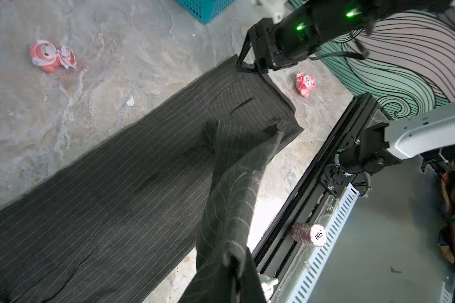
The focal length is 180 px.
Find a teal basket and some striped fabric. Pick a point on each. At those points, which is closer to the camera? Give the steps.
Teal basket: at (203, 3), depth: about 45.2 cm
Striped fabric: at (89, 241), depth: about 29.8 cm
Compare the depths: 29.8 < 45.2
Closer: striped fabric
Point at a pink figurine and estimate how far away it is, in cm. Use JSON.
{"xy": [47, 57], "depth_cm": 33.7}
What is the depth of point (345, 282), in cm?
41.6
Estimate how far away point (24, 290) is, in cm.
25.7
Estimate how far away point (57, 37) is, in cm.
38.6
